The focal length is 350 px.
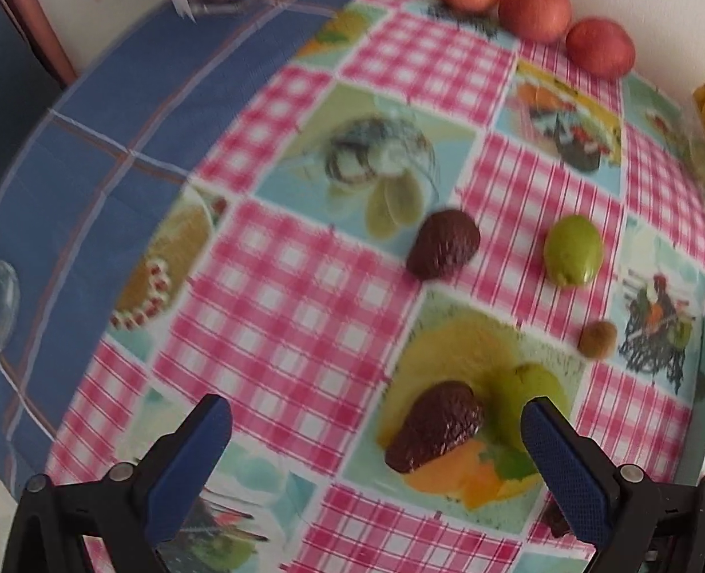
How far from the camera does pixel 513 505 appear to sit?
0.157 m

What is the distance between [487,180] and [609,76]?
224mm

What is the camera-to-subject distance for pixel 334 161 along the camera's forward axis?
21.7 cm

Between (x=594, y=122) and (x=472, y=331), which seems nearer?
(x=472, y=331)

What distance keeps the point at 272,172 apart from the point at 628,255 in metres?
0.258

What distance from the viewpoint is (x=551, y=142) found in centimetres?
21.9

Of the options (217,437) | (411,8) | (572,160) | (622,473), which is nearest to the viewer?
(622,473)

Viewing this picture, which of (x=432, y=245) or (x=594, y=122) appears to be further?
(x=594, y=122)

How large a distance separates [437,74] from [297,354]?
0.232 metres

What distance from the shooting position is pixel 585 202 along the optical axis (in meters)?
0.207

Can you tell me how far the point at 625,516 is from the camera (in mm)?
44

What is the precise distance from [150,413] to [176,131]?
0.665 ft

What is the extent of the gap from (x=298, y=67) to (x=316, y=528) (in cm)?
32.1

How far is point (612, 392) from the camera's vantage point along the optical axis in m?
0.173

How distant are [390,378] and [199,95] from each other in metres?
0.261

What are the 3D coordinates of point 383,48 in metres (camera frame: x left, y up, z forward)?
(-0.023, 0.200, 0.246)

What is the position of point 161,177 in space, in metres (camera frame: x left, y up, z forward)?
(0.138, 0.079, 0.218)

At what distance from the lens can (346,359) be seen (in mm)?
183

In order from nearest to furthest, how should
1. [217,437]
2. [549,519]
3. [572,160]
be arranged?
[217,437]
[549,519]
[572,160]

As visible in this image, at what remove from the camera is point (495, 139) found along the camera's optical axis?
220 mm

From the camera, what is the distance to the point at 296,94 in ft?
0.772

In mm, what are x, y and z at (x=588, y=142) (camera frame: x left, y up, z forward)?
(-189, 119, 220)
